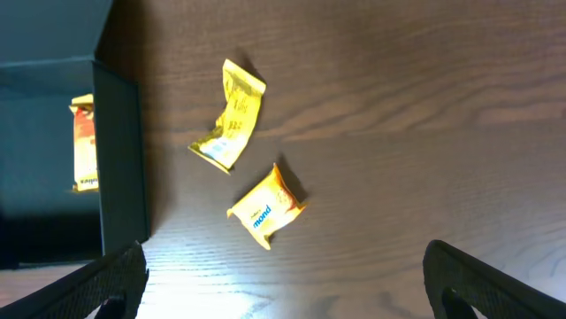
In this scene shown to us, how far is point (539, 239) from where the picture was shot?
327 mm

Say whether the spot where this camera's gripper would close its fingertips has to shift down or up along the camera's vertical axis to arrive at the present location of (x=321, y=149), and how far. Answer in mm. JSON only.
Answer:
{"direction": "up", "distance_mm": 45}

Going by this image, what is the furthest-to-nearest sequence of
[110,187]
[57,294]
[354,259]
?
[354,259] > [110,187] > [57,294]

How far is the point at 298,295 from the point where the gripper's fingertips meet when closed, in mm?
261

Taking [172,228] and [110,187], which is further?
[172,228]

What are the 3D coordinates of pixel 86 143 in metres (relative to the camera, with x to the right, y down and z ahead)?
(-0.204, -0.016, 0.300)

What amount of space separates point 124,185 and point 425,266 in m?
0.290

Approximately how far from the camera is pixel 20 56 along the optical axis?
25.6 centimetres

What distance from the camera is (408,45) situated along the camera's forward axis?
0.333 metres

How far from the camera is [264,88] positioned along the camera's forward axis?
1.088 feet

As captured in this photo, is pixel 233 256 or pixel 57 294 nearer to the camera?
pixel 57 294

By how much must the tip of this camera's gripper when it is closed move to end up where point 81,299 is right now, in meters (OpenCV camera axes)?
(-0.048, 0.000, -0.025)

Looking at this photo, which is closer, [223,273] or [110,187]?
[110,187]

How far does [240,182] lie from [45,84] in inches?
8.85

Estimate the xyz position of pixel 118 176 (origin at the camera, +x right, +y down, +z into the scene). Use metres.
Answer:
(-0.161, 0.019, 0.285)

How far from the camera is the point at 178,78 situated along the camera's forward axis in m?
0.333

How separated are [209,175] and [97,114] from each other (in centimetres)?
12.5

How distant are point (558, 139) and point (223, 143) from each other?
1.256ft

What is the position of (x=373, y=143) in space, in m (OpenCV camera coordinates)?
(0.107, -0.017, 0.330)

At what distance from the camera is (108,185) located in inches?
10.50

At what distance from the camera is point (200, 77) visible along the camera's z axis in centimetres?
33.3

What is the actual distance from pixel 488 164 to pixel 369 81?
0.168m

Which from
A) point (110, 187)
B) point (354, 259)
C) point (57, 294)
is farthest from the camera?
point (354, 259)

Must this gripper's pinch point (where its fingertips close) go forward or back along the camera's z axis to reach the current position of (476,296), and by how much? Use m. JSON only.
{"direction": "back", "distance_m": 0.029}

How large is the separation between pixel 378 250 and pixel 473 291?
0.278 meters

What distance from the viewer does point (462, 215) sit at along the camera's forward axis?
12.90 inches

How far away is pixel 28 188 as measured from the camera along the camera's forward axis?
328 millimetres
